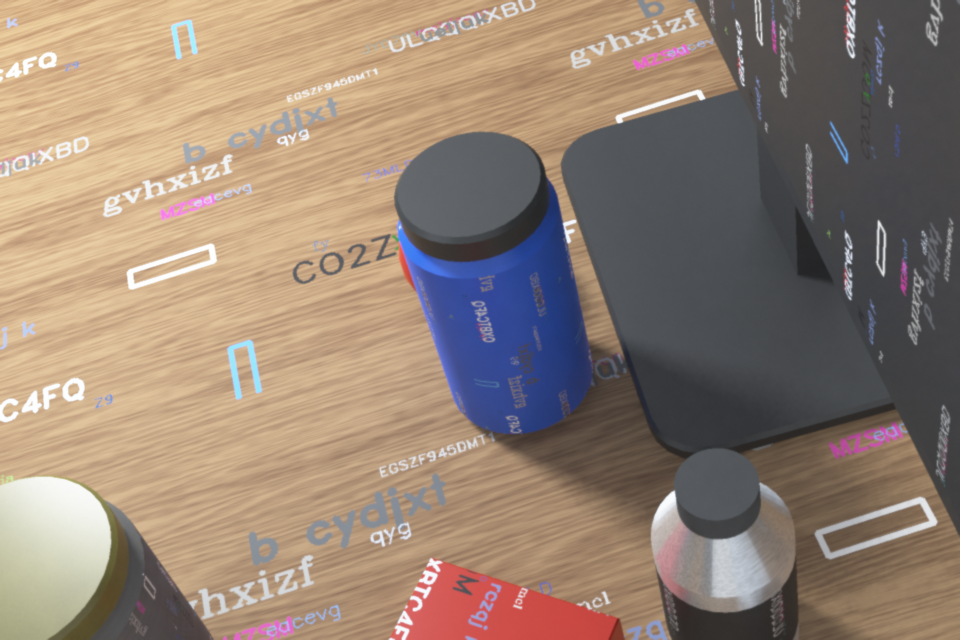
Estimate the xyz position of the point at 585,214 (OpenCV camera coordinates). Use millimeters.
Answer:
(54, -54, 749)

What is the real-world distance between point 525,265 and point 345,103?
298 mm

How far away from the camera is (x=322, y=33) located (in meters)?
0.90

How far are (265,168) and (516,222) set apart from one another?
0.29 metres

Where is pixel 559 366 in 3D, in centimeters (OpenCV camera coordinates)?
(3.5, 2.1, 65.0)

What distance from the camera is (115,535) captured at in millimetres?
544

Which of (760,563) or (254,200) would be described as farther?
(254,200)

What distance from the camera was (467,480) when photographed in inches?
26.45

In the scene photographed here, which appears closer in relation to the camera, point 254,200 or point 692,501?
point 692,501

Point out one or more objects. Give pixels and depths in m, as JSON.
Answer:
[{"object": "bottle", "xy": [725, 553], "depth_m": 0.518}]

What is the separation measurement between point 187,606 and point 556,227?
21.9 cm

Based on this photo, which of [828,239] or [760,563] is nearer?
[760,563]

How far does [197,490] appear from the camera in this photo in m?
0.70

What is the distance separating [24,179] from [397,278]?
25.9cm

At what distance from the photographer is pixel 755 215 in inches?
28.63

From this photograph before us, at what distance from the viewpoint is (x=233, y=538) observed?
0.68 meters

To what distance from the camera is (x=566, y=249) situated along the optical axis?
622mm

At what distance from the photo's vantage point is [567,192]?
0.77 meters
